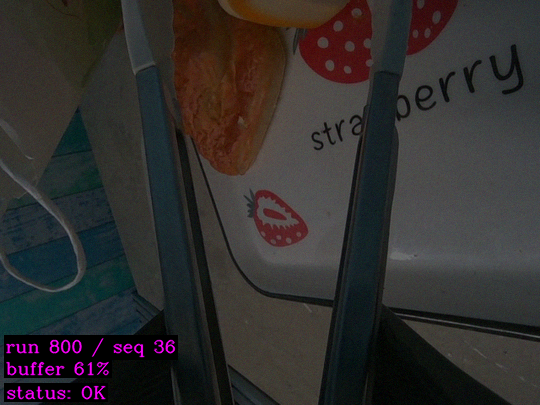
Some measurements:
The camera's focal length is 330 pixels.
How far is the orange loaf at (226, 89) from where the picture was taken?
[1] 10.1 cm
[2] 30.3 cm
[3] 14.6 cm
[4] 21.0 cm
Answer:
4
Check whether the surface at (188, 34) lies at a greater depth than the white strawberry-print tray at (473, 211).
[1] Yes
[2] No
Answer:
1
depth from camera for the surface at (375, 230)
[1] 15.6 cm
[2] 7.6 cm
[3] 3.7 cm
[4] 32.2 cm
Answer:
2
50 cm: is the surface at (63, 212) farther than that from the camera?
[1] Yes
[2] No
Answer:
1
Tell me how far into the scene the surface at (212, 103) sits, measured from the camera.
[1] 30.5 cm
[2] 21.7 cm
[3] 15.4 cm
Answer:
2
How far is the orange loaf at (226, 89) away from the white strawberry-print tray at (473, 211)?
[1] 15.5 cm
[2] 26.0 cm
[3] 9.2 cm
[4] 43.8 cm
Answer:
1
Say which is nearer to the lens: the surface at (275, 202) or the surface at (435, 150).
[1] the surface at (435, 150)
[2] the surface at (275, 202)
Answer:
1
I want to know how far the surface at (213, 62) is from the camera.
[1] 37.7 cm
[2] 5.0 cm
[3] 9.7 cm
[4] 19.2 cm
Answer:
4
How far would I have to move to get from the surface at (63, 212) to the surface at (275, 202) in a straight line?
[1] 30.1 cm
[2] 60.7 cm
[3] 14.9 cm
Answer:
2
